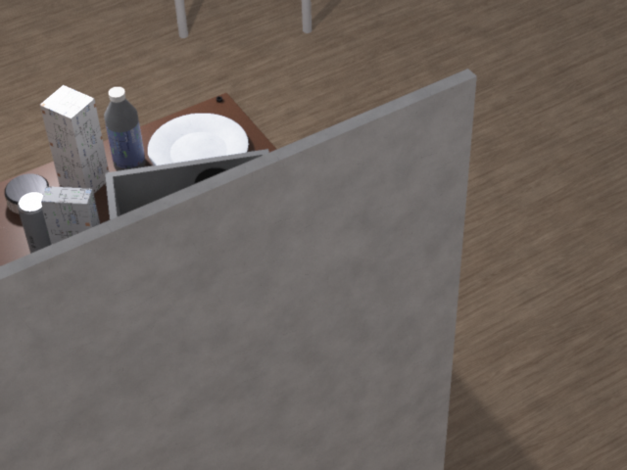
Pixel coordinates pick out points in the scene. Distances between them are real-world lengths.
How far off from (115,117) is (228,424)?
707 millimetres

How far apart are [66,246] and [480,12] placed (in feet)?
8.500

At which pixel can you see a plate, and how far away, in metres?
(196, 139), 2.481 metres

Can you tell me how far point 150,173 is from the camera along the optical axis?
2.255 m

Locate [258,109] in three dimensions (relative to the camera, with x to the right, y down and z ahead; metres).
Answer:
(-0.159, -0.361, 3.559)

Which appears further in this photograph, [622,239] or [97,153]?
[622,239]

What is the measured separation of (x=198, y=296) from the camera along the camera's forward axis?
1.675 m

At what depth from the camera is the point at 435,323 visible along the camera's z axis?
2044 millimetres

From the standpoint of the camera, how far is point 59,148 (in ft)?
7.612

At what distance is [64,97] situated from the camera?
227.4 cm

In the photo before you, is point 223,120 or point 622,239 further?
point 622,239

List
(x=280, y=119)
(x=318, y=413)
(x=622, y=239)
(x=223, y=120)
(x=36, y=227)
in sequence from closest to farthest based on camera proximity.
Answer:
(x=318, y=413), (x=36, y=227), (x=223, y=120), (x=622, y=239), (x=280, y=119)

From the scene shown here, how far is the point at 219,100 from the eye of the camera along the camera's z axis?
8.398ft

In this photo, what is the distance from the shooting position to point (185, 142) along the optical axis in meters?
2.476

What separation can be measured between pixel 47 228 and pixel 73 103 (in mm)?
244

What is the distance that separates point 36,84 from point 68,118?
1494 mm

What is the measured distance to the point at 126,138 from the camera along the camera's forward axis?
2359mm

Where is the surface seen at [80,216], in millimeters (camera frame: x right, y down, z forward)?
(-404, -31, 2153)
